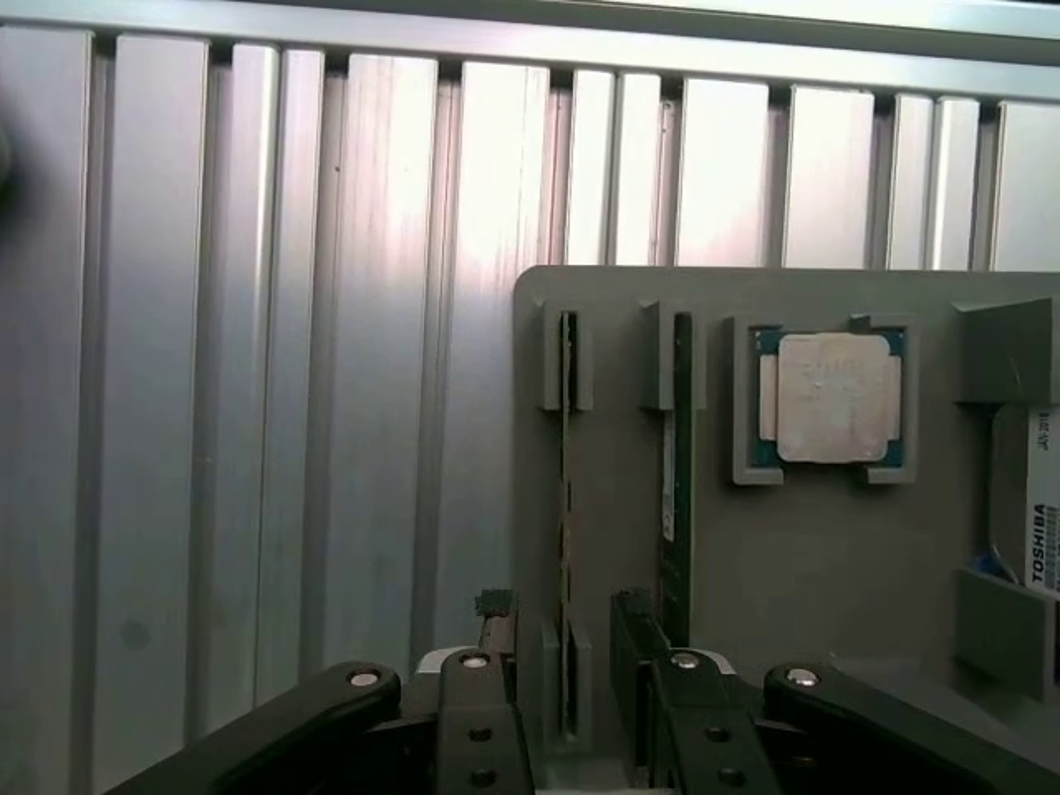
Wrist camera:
the square silver processor_width:
1.9 inches
the square silver processor z distance from camera:
8.6 inches
